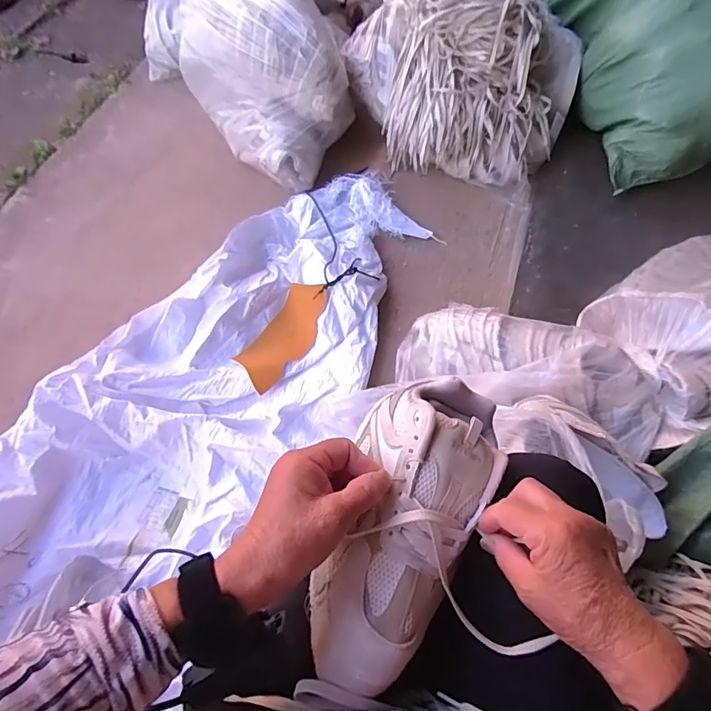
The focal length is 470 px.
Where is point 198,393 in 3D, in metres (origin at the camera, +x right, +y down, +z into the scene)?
(-0.276, 0.072, 0.886)

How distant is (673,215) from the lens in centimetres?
104.4

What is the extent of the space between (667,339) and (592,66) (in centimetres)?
75.3

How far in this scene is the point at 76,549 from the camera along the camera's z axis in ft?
2.582

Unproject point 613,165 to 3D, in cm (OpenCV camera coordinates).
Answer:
(61.9, -44.9, 105.9)

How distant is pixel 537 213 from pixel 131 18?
5.351 feet

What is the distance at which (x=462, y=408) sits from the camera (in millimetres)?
413

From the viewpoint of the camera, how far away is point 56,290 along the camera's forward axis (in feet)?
3.758

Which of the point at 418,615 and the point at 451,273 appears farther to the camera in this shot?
the point at 451,273

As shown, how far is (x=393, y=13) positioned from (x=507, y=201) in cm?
49.2

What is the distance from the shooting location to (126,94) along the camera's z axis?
1.427 metres

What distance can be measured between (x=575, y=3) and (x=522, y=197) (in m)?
0.527

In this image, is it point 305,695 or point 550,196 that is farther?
point 550,196

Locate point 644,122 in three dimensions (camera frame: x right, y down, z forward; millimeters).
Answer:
(640, -509, 975)

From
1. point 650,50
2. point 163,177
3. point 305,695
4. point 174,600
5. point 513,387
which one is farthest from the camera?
point 163,177

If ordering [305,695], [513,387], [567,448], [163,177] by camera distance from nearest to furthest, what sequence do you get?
[305,695], [567,448], [513,387], [163,177]

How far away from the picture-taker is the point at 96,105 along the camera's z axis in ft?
4.770

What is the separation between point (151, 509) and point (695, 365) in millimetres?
905

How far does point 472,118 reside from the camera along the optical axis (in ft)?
3.385

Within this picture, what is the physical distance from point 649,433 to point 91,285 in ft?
3.875

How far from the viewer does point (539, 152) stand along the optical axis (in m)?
1.110

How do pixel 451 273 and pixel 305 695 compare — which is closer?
pixel 305 695

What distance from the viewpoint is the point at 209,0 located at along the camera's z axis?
114.4 cm
